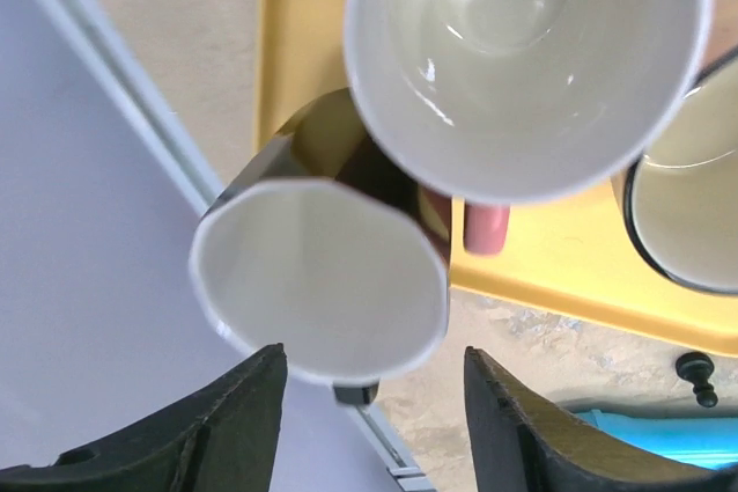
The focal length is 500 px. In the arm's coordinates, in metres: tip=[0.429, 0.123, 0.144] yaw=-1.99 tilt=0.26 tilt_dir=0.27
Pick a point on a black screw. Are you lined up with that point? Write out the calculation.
Black screw: pixel (694, 364)
Where the gripper would land: (385, 313)
Offset right in the image ≈ 0.169 m
Offset up in the image ≈ -0.111 m
Image right, in the arm's axes = (cos(yaw), sin(yaw)) = (cos(-1.99), sin(-1.99)) = (-0.407, -0.913)
Image up, in the arm's axes = (-sin(yaw), cos(yaw)) = (0.913, -0.407)
Move = offset right × image right + offset up × image up = 0.169 × (-0.407, -0.913) + (-0.111) × (0.913, -0.407) = (-0.170, -0.109) m
New position = tip + move = (0.429, 0.123) + (-0.170, -0.109) = (0.259, 0.014) m
Distance to move = √((-0.170)² + (-0.109)²) = 0.202 m
Lined up (within 0.02 m)? 0.202 ≥ 0.02, so no
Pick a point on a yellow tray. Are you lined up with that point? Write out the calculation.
Yellow tray: pixel (568, 269)
Where the gripper would land: (385, 313)
Offset right in the image ≈ 0.081 m
Offset up in the image ≈ -0.051 m (measured in the arm's xy plane; from this camera angle, the point appears above the landing spot)
Image right, in the arm's axes = (cos(yaw), sin(yaw)) = (cos(-1.99), sin(-1.99)) = (-0.407, -0.913)
Image up, in the arm's axes = (-sin(yaw), cos(yaw)) = (0.913, -0.407)
Move = offset right × image right + offset up × image up = 0.081 × (-0.407, -0.913) + (-0.051) × (0.913, -0.407) = (-0.080, -0.053) m
New position = tip + move = (0.429, 0.123) + (-0.080, -0.053) = (0.349, 0.070) m
Distance to move = √((-0.080)² + (-0.053)²) = 0.096 m
Lined up (within 0.02 m)? 0.096 ≥ 0.02, so no
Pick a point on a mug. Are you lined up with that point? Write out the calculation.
Mug: pixel (319, 271)
Where the gripper would land: (385, 313)
Offset right in the image ≈ -0.021 m
Offset up in the image ≈ 0.016 m
Image right, in the arm's axes = (cos(yaw), sin(yaw)) = (cos(-1.99), sin(-1.99)) = (-0.407, -0.913)
Image up, in the arm's axes = (-sin(yaw), cos(yaw)) = (0.913, -0.407)
Move = offset right × image right + offset up × image up = -0.021 × (-0.407, -0.913) + 0.016 × (0.913, -0.407) = (0.023, 0.013) m
New position = tip + move = (0.429, 0.123) + (0.023, 0.013) = (0.452, 0.136) m
Distance to move = √(0.023² + 0.013²) = 0.026 m
Lined up (within 0.02 m)? 0.026 ≥ 0.02, so no
